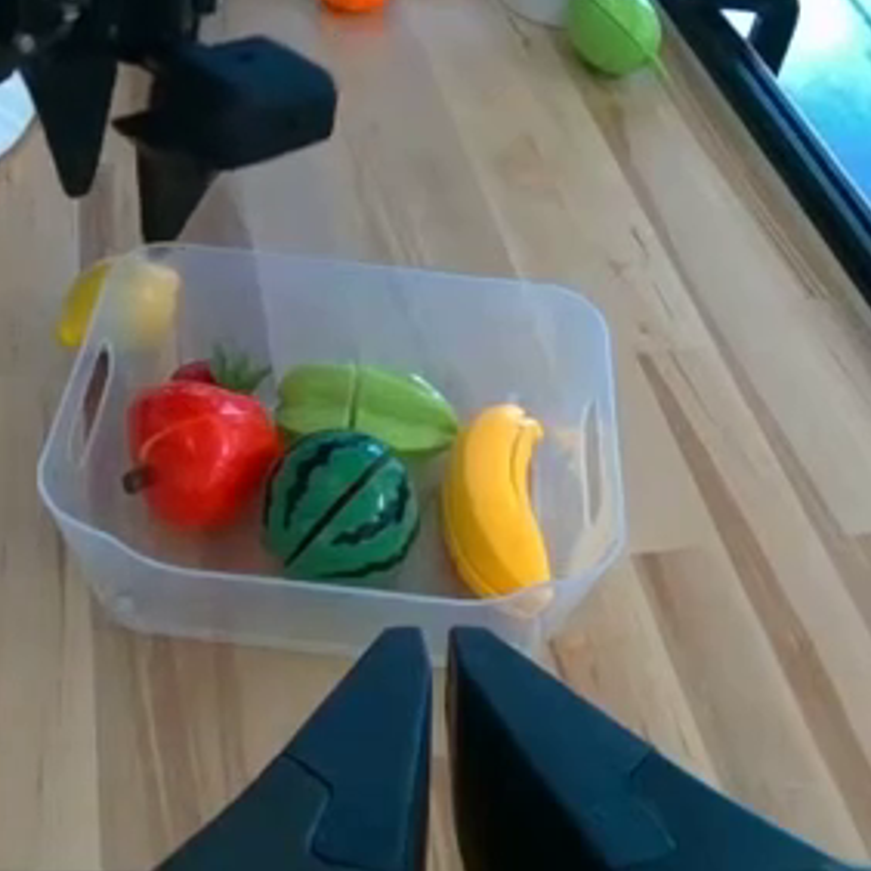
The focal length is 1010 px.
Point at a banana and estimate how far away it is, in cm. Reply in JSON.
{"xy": [498, 501], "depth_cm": 39.0}
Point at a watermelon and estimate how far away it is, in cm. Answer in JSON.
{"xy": [347, 508], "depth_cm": 37.6}
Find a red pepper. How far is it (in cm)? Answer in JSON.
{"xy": [196, 443], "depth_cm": 38.4}
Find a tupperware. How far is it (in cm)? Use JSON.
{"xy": [563, 341], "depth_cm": 42.5}
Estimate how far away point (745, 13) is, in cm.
70.6
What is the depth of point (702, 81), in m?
0.680
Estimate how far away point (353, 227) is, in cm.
55.6
